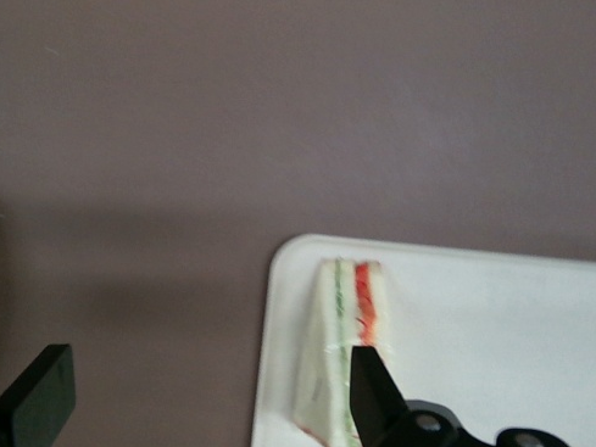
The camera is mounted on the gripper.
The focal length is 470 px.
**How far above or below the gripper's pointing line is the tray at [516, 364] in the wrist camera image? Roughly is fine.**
down: 5 in

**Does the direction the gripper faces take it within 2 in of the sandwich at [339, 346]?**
no

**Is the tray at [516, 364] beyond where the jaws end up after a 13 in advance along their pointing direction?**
no

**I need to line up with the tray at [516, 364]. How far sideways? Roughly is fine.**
right: 9 in

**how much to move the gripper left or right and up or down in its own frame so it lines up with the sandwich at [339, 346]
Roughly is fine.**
right: 3 in, then down: 4 in

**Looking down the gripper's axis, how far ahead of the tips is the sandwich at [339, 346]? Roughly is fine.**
7 in

